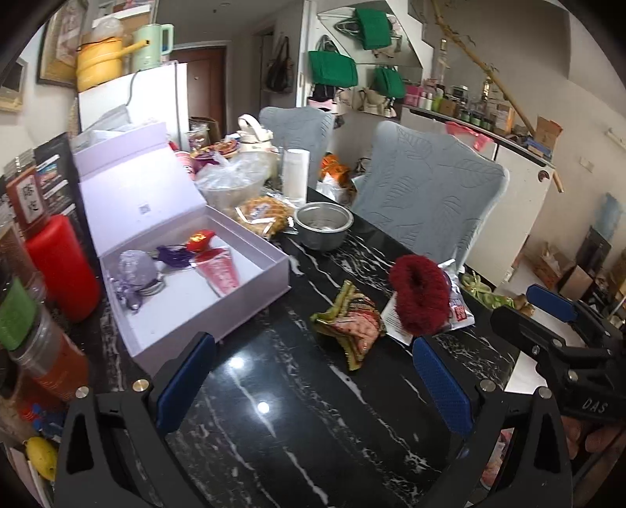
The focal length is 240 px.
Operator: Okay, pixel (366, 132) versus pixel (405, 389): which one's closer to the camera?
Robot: pixel (405, 389)
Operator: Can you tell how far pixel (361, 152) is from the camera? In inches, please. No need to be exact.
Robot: 87 inches
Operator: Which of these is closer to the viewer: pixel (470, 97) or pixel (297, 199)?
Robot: pixel (297, 199)
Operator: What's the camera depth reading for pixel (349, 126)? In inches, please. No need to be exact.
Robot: 83 inches
